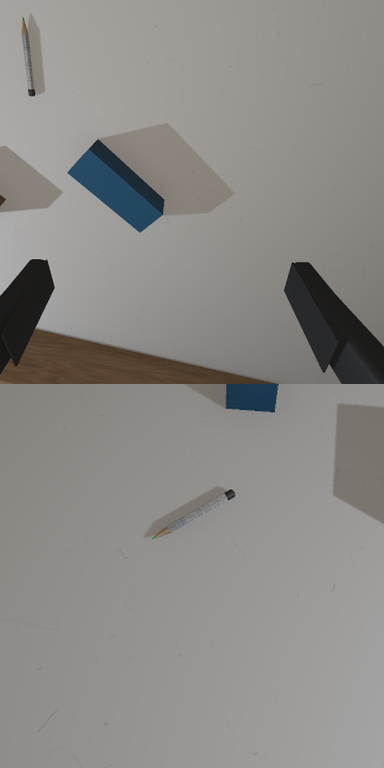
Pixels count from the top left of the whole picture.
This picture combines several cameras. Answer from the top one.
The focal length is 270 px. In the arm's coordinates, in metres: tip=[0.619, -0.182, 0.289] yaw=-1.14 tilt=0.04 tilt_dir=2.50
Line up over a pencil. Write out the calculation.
Pencil: pixel (27, 59)
Going straight down, the gripper lands at: (176, 115)
Offset right in the image ≈ -0.188 m
Offset up in the image ≈ 0.069 m
Image right, in the arm's axes = (cos(yaw), sin(yaw)) = (cos(-1.14), sin(-1.14)) = (0.418, -0.909)
Image up, in the arm's axes = (-sin(yaw), cos(yaw)) = (0.909, 0.418)
Move = offset right × image right + offset up × image up = -0.188 × (0.418, -0.909) + 0.069 × (0.909, 0.418) = (-0.016, 0.200) m
New position = tip + move = (0.619, -0.182) + (-0.016, 0.200) = (0.603, 0.018) m
Distance to move = √((-0.016)² + 0.200²) = 0.201 m
Lined up before moving (within 0.02 m)? 0.201 ≥ 0.02, so no
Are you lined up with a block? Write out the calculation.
Block: pixel (117, 186)
Going straight down, the gripper lands at: (176, 115)
Offset right in the image ≈ -0.080 m
Offset up in the image ≈ -0.090 m
Image right, in the arm's axes = (cos(yaw), sin(yaw)) = (cos(-1.14), sin(-1.14)) = (0.418, -0.909)
Image up, in the arm's axes = (-sin(yaw), cos(yaw)) = (0.909, 0.418)
Move = offset right × image right + offset up × image up = -0.080 × (0.418, -0.909) + (-0.090) × (0.909, 0.418) = (-0.115, 0.035) m
New position = tip + move = (0.619, -0.182) + (-0.115, 0.035) = (0.504, -0.147) m
Distance to move = √((-0.115)² + 0.035²) = 0.120 m
Lined up (within 0.02 m)? 0.120 ≥ 0.02, so no
